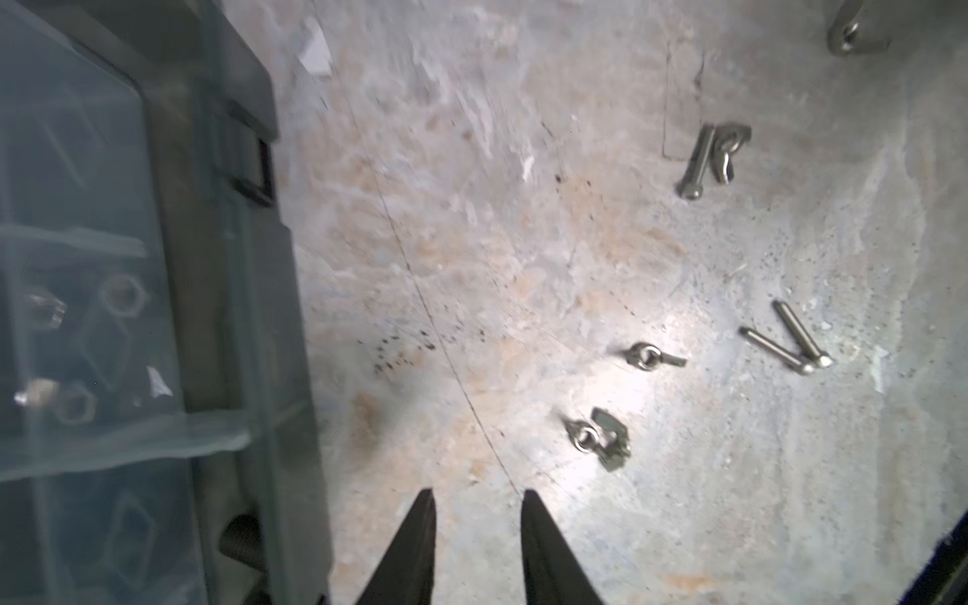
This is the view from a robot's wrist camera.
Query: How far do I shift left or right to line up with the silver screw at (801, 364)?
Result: right by 16.6 cm
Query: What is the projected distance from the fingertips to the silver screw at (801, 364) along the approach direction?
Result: 8.0 cm
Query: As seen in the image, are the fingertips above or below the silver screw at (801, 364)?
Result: below
